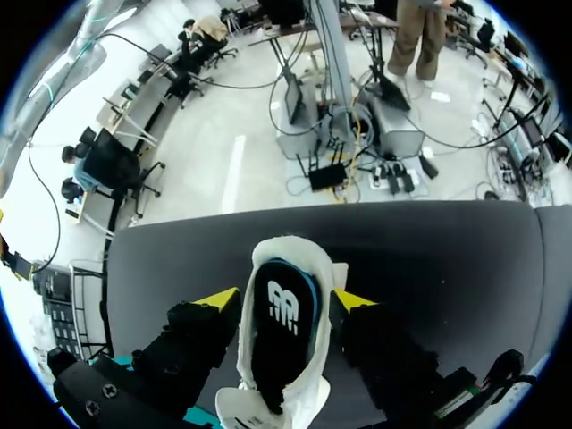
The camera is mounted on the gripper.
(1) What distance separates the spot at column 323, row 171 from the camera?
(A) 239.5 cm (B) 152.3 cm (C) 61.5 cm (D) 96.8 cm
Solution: (D)
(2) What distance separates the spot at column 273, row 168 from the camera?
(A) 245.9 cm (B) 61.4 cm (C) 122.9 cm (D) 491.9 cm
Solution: (C)
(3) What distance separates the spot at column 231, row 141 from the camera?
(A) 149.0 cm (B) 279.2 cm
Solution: (A)
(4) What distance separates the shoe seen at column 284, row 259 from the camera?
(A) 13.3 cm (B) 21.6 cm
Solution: (A)
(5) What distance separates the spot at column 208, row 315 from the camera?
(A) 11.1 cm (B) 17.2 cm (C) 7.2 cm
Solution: (C)
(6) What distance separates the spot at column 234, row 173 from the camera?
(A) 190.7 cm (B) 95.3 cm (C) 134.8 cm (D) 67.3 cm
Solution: (C)
